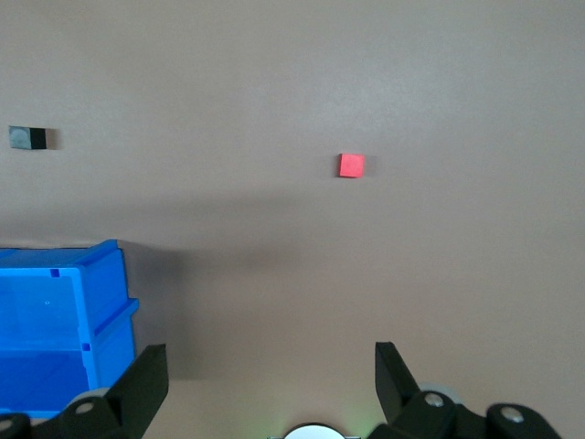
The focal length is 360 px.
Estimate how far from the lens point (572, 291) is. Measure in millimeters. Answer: 610mm
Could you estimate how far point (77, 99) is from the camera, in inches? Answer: 23.1in
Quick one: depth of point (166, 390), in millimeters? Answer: 150mm
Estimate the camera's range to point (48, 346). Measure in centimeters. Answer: 68.4cm
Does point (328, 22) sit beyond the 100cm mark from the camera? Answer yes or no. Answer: No
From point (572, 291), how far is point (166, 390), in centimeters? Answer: 71.1cm
